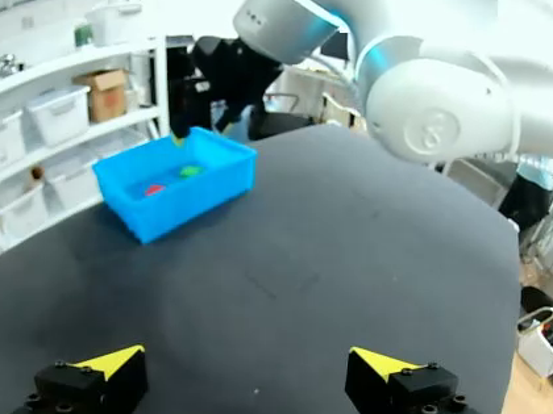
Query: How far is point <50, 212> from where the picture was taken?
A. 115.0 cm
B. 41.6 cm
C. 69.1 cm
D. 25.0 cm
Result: A
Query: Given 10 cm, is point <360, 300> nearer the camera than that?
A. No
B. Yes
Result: A
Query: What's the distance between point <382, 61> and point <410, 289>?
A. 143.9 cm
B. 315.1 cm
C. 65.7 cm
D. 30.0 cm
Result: D
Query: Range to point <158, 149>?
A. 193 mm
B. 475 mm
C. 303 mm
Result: B
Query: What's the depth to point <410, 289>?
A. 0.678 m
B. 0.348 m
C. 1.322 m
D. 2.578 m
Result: B
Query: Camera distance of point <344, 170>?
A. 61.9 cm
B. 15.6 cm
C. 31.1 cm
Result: A
